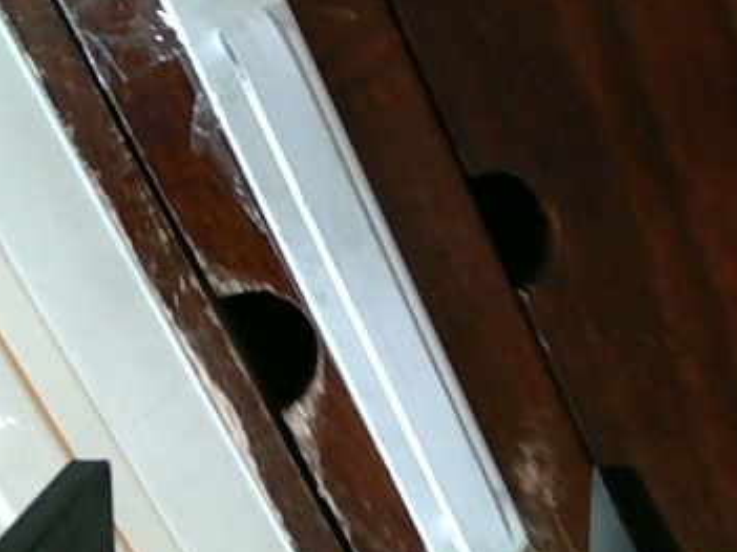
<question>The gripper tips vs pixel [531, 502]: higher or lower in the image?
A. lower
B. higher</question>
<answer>B.</answer>
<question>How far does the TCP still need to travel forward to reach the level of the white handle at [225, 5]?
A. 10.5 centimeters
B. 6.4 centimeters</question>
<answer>B.</answer>
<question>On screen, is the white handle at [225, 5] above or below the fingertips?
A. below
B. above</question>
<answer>B.</answer>
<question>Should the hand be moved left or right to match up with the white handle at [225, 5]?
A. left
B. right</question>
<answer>A.</answer>
